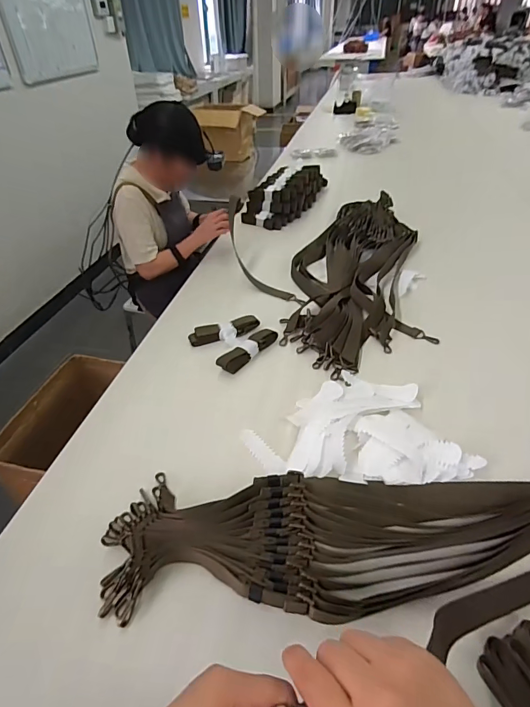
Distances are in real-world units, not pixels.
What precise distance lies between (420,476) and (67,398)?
3.245 feet

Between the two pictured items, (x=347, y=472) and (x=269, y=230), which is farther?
(x=269, y=230)

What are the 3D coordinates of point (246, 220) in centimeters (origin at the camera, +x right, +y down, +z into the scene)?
(-8.2, -57.1, 171.1)

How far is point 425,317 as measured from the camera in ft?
3.822

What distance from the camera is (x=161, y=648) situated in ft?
1.840

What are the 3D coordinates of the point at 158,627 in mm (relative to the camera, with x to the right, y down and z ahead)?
(-156, 396, 577)

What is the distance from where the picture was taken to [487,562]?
643mm

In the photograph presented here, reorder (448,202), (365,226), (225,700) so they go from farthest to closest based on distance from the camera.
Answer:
1. (448,202)
2. (365,226)
3. (225,700)

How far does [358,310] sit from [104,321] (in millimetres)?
1541

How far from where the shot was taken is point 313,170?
76.55 inches

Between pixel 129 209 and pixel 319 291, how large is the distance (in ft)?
2.229

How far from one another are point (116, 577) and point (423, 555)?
49.1cm

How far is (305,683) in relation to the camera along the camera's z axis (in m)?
0.239

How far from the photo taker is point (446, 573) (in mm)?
647

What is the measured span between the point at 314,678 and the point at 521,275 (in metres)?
1.416

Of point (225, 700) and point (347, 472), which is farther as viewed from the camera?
point (347, 472)

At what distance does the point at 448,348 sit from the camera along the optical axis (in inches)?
41.24

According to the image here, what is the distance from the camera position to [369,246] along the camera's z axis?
141.6 centimetres

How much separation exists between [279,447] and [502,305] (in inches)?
32.12

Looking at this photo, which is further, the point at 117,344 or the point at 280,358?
the point at 117,344

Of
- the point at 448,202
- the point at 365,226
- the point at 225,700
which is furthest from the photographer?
the point at 448,202

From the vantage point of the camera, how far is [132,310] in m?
1.671

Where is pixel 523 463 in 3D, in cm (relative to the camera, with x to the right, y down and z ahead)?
(48.7, 20.7, 78.0)
